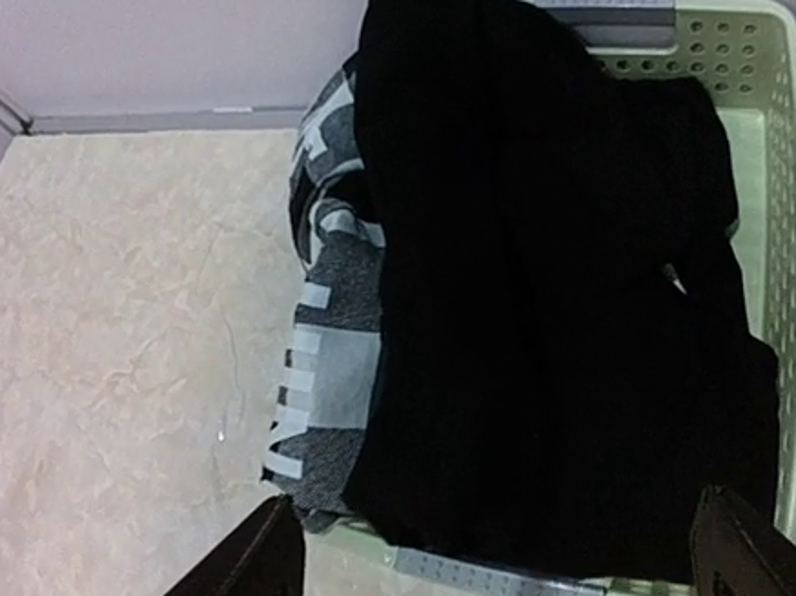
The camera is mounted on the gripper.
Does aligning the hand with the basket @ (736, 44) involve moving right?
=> Yes.
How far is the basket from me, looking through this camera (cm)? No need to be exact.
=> Estimated at 31 centimetres.
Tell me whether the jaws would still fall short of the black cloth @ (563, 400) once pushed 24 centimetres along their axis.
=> No.
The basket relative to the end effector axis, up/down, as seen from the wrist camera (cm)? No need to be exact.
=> Around 4 centimetres up, I think.
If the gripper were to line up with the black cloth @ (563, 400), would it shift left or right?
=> Right, that's it.
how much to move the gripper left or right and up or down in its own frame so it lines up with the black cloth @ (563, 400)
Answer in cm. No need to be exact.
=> The gripper should go 3 centimetres right and 9 centimetres down.
